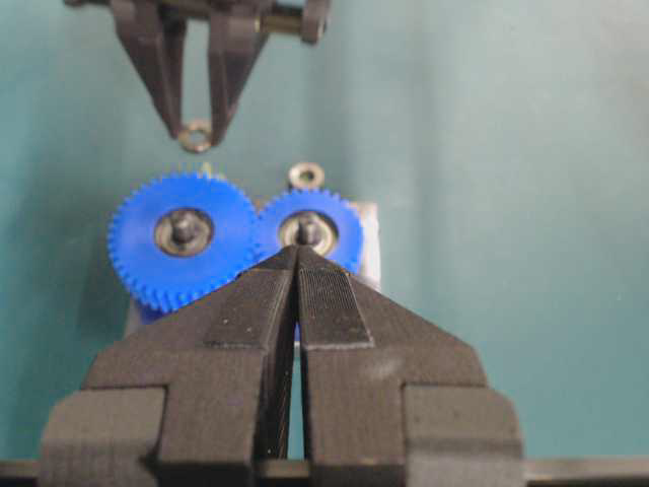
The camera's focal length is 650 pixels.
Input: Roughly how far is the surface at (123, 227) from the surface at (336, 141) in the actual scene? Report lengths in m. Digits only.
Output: 0.177
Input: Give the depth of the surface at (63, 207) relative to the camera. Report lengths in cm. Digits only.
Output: 43.9
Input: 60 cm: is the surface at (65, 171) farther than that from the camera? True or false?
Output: false
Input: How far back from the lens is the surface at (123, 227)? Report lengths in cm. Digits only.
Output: 36.0
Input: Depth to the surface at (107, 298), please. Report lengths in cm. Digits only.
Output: 40.4
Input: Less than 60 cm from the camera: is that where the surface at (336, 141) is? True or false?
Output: true
